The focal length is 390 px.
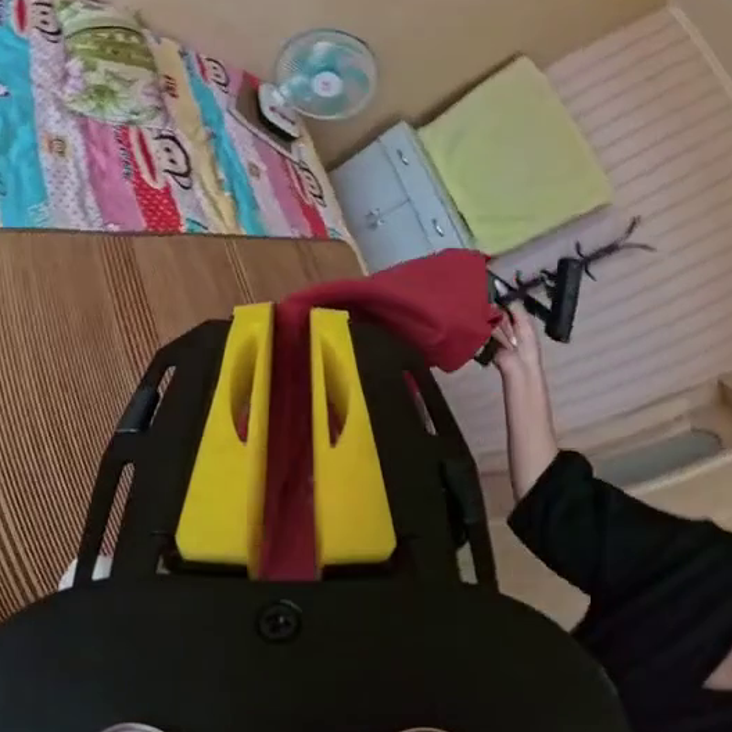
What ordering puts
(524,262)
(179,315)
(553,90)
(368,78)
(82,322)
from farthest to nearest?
(524,262) > (553,90) > (368,78) > (179,315) > (82,322)

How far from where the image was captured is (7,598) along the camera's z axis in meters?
0.439

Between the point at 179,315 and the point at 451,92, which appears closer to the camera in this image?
the point at 179,315

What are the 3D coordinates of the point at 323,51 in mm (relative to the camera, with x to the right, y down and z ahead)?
(-126, -1265, 1257)

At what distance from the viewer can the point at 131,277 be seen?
0.846 meters

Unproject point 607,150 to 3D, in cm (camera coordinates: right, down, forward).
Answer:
(185.1, -148.4, 232.6)

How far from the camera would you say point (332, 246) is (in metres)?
1.689

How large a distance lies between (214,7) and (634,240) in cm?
302.6

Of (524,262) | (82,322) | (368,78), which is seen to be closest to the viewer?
(82,322)

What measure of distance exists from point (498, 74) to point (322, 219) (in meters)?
1.925

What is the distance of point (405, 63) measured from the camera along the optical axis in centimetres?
186.9

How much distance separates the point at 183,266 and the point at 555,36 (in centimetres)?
282.4

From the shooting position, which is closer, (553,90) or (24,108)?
(24,108)

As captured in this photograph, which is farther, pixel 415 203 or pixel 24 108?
pixel 415 203

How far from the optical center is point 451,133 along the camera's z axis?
257.8 cm

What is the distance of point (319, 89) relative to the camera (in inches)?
55.56

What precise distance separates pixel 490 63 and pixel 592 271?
169.7 centimetres

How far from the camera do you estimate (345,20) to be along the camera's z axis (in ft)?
4.579

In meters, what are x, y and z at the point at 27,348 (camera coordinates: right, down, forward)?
(-0.672, -0.015, 0.591)

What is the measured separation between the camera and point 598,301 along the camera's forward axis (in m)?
2.819

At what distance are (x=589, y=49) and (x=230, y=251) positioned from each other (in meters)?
3.085

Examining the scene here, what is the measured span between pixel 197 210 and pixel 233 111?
0.640m

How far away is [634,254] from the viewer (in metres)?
2.582
